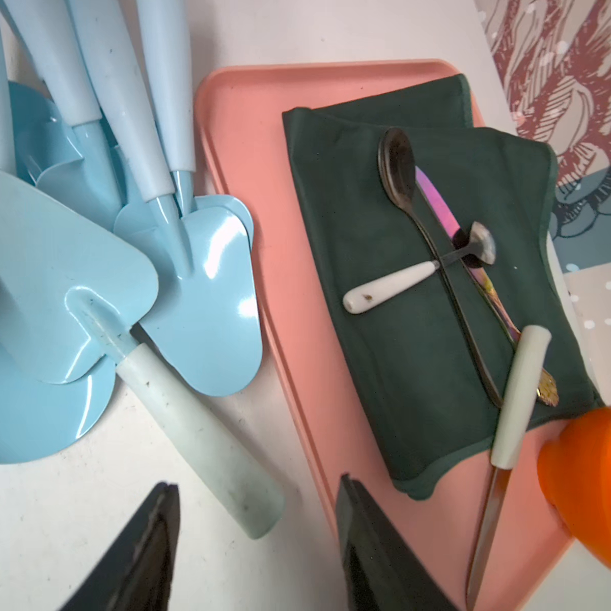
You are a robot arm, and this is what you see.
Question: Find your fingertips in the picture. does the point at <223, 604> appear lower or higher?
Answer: In the picture, the point at <223, 604> appears lower than the fingertips.

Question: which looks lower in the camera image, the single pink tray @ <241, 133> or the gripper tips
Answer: The gripper tips are lower in the camera image.

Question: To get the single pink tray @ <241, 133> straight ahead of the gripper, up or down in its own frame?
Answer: Go up.

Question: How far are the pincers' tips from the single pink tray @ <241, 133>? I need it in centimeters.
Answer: The single pink tray @ <241, 133> is 19.8cm away.

